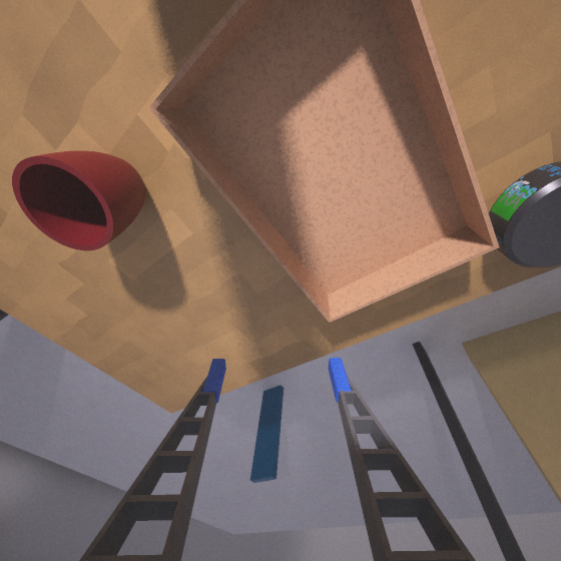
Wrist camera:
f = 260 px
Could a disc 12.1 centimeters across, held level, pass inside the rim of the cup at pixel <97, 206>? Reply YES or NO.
NO.
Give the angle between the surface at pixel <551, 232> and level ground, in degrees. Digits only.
0
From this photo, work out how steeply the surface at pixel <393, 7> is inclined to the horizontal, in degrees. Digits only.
90
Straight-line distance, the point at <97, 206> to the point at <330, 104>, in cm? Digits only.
23.3
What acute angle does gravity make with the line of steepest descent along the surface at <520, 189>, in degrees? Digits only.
0
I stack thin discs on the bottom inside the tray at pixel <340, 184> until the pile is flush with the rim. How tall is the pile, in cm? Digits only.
4.2
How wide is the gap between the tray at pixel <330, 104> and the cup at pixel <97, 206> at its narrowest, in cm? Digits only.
6.1
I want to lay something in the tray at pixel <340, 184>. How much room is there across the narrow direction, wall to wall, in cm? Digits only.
15.2
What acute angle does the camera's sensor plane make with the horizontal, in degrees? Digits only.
35
